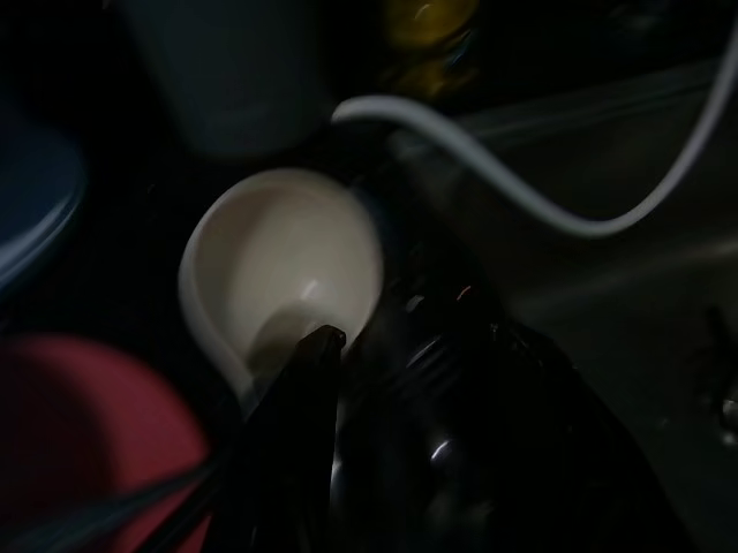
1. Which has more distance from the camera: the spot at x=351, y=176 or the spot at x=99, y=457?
The spot at x=351, y=176.
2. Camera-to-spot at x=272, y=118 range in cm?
~28.0 centimetres.
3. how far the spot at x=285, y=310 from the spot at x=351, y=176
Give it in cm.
~12.8 centimetres.
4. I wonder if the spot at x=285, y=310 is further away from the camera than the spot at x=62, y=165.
No.
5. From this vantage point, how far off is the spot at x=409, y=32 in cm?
~33.2 centimetres.
